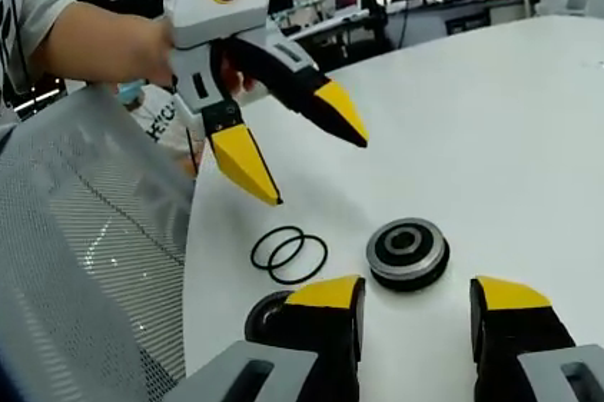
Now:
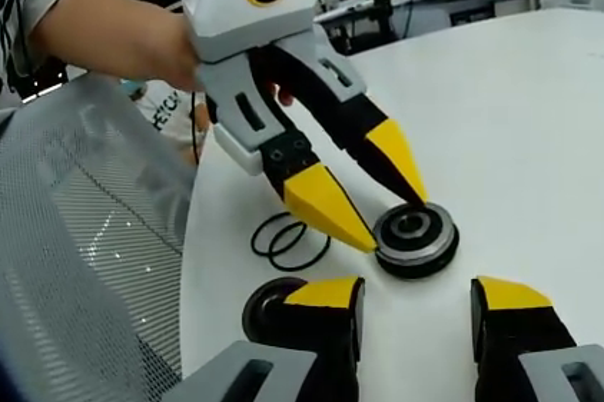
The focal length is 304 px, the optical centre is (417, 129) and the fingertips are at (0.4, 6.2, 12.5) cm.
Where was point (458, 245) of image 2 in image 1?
[449, 259]
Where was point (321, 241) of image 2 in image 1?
[319, 254]
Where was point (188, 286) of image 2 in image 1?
[190, 296]
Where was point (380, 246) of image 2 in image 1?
[374, 262]
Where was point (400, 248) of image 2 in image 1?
[393, 263]
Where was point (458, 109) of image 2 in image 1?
[451, 120]
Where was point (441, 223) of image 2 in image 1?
[432, 239]
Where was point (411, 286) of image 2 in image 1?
[405, 299]
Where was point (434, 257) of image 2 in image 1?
[426, 271]
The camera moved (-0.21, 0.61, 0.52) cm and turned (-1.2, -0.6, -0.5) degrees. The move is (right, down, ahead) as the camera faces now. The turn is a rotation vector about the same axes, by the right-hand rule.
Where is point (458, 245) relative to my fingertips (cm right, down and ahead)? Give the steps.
In image 1: (449, 259)
Lens distortion: small
Without the rotation = (449, 259) rotated by (1.2, 0.6, 0.5) degrees = (451, 252)
Disparity in x = 451 - 458 = -7 px, too small to triangulate
Depth by eye: about 14.5 cm
Right of the camera: about 2.1 cm
Down from the camera: about 5.8 cm
Offset = (right, down, depth) - fingertips = (2.1, 5.8, 14.5) - (0.4, 6.2, 12.5) = (1.7, -0.4, 2.0) cm
Between the fingers? no
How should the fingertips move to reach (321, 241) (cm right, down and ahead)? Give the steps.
In image 1: (319, 254)
Lens distortion: too large to triangulate
Depth by eye: about 17.1 cm
Right of the camera: about -5.9 cm
Down from the camera: about 6.8 cm
Offset = (right, down, depth) - fingertips = (-5.9, 6.8, 17.1) - (0.4, 6.2, 12.5) = (-6.3, 0.6, 4.6) cm
Between the fingers? no
